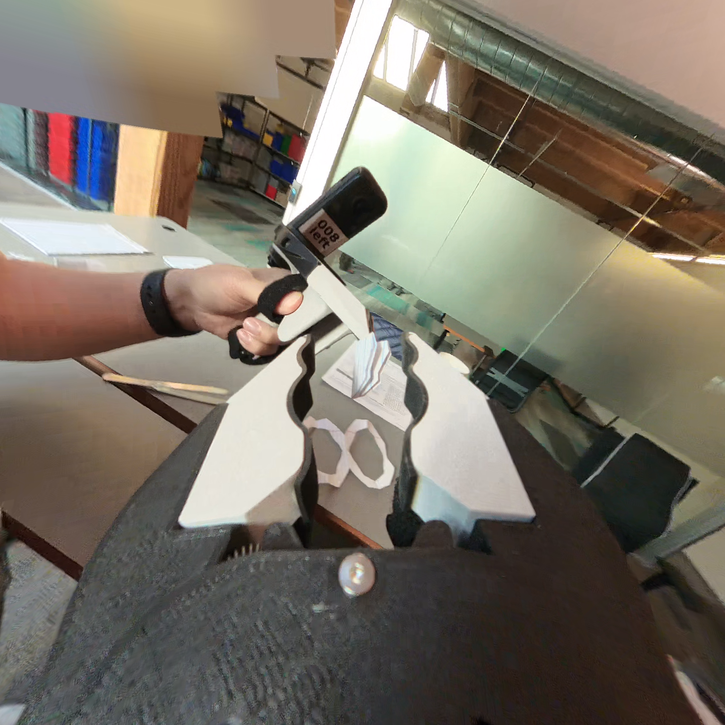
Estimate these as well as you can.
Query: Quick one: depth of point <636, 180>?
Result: I'd say 453.3 cm.
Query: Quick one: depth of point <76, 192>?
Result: I'd say 316.3 cm.
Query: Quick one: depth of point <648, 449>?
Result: I'd say 146.3 cm.
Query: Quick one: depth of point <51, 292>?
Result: I'd say 27.7 cm.
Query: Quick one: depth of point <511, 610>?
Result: I'd say 4.6 cm.
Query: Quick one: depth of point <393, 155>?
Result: I'd say 202.9 cm.
